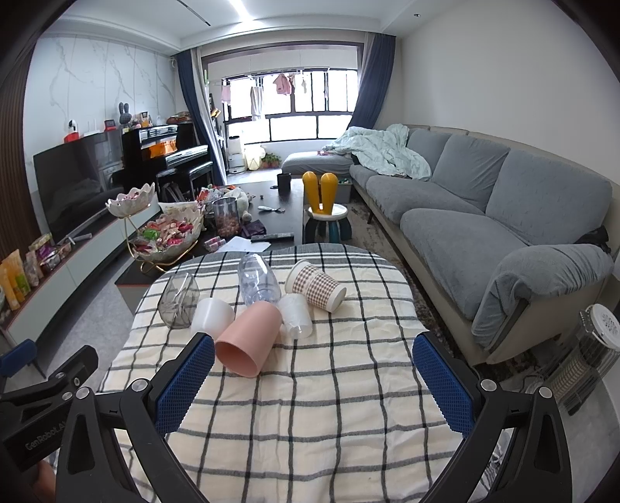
Depth of the grey sofa at pixel (484, 217) from the viewer in cm?
=> 105.9 cm
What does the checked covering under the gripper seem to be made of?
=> It seems to be made of woven fabric.
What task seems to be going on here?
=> The gripper seems to be about to pick up or sort the cups in front of it.
How far away from the viewer does the pink cup at pixel (250, 341) sit in cm?
=> 29.0 cm
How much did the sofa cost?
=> Can't tell from the photo.
Give me the range from the camera to pixel (434, 309). (in cm)
=> 104.3 cm
